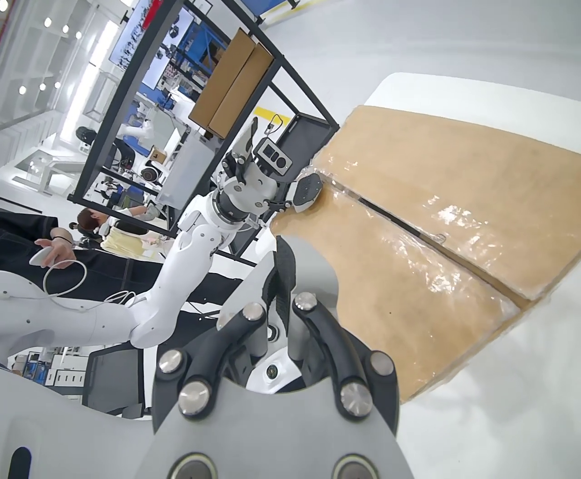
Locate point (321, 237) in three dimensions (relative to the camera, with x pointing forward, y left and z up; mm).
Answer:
(292, -44, -5)

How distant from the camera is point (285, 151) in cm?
101.5

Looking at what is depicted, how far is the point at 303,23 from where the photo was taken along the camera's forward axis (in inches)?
81.72

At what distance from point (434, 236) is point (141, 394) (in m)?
1.527

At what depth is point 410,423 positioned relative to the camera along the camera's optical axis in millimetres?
292

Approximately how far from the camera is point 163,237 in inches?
68.02

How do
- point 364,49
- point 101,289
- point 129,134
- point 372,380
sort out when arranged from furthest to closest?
point 129,134
point 364,49
point 101,289
point 372,380

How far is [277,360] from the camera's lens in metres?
0.730

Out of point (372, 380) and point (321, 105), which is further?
point (321, 105)

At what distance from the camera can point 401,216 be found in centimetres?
22.1

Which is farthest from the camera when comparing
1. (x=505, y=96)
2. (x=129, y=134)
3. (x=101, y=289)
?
(x=129, y=134)

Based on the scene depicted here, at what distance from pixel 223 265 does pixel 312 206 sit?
58.12 inches

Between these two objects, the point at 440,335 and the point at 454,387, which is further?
the point at 454,387

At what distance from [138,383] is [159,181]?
1.574 meters

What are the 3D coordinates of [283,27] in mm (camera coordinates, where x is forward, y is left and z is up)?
(2371, 58, 2348)

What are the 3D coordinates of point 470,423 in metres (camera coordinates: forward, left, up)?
(0.249, -0.223, -0.231)

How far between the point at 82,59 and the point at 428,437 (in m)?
5.348

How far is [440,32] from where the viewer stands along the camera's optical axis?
1.042 m

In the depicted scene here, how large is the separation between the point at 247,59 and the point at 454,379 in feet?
2.978

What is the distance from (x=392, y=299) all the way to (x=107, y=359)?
1.542 meters

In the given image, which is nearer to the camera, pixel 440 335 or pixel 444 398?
pixel 440 335

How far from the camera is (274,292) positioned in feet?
0.338

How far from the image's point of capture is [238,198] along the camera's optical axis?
0.326m
